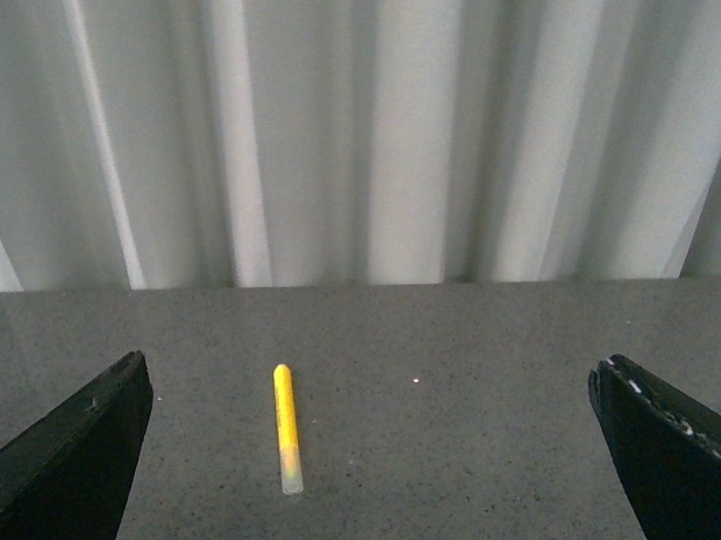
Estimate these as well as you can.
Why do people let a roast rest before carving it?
Resting helps the meat hold on to its juices when it's cut.
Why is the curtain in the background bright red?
It isn't red; it's light grey.
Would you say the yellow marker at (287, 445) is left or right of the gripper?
Left, as far as I can tell.
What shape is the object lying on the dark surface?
A long, thin cylinder.
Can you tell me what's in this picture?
A slim yellow stick-like object, possibly a marker, lies on a dark speckled surface in front of a pale grey curtain, with two black gripper fingers at the sides.
